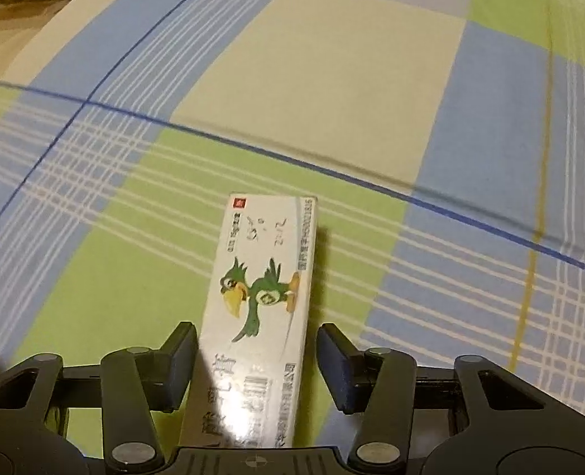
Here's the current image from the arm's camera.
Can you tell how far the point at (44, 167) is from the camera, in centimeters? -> 22.2 cm
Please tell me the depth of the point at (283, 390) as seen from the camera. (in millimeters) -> 127 mm
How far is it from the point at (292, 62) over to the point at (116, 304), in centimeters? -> 17.6 cm
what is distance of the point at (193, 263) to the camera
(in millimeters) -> 188 mm
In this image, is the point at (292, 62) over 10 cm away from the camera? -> Yep
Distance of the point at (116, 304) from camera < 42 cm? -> Yep
